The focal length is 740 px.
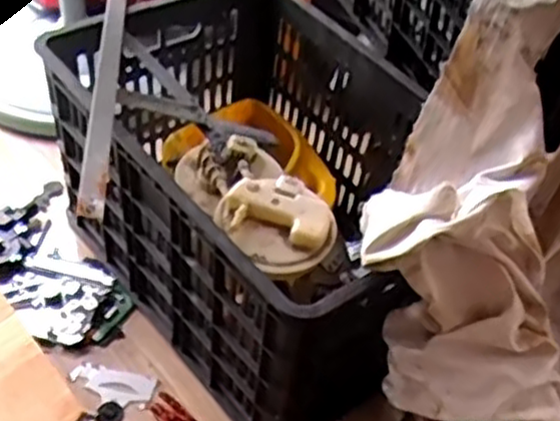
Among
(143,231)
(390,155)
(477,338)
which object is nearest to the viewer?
(477,338)

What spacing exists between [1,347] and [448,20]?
647 mm

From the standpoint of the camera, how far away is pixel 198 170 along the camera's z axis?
2.671 ft

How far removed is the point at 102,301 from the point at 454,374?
1.545ft

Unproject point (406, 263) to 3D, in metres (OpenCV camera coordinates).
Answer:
(0.115, 0.048, 0.665)

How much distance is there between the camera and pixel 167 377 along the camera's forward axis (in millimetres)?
895

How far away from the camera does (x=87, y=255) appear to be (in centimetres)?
101.3

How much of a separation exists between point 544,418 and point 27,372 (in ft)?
1.823

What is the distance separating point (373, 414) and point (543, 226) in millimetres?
311

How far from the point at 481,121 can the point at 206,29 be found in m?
0.414

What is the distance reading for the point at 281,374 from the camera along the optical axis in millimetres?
721

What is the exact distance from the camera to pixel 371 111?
36.96 inches

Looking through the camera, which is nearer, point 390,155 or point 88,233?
point 390,155

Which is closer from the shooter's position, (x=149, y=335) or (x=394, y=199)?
(x=394, y=199)

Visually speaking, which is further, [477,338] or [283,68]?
[283,68]

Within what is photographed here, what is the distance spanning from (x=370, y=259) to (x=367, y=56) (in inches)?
13.89

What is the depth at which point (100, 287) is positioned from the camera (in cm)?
95.6

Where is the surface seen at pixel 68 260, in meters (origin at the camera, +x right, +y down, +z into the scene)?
(-0.280, 0.066, 0.993)

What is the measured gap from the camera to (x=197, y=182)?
0.812 m

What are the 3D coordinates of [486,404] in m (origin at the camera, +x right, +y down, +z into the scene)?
(0.190, 0.178, 0.664)

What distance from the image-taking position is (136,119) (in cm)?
77.1

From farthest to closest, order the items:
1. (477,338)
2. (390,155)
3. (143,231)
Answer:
(390,155), (143,231), (477,338)

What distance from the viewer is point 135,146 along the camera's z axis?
754 mm
